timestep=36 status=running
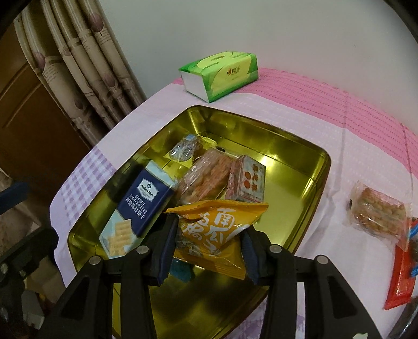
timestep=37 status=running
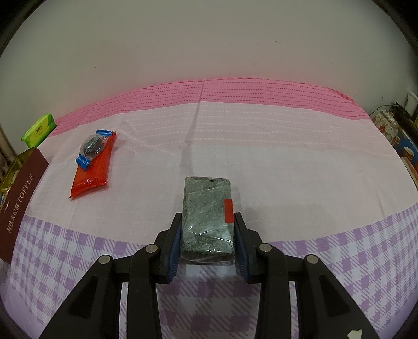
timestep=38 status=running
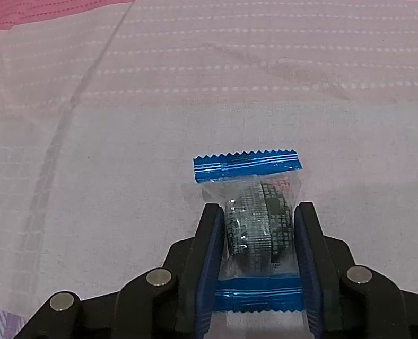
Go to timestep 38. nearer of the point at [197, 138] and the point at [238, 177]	point at [238, 177]
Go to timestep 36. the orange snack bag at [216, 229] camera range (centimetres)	9.2
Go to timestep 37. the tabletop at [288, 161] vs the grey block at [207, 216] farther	tabletop
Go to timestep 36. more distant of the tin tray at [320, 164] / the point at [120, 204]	point at [120, 204]
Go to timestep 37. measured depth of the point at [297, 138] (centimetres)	19.3
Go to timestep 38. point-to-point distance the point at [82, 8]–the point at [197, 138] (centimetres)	20.3
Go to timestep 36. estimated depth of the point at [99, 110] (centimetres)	68.6
